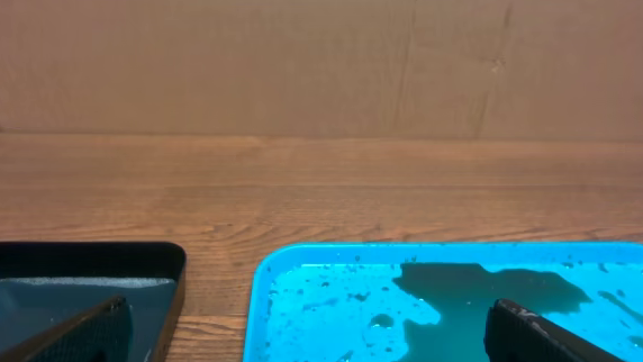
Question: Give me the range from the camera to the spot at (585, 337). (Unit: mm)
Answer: About 287 millimetres

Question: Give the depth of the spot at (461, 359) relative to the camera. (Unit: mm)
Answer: About 264 millimetres

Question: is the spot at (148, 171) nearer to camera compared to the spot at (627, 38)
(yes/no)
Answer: Yes

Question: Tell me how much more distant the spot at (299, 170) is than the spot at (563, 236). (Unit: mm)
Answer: About 108 millimetres

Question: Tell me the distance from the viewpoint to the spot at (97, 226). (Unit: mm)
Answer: About 384 millimetres

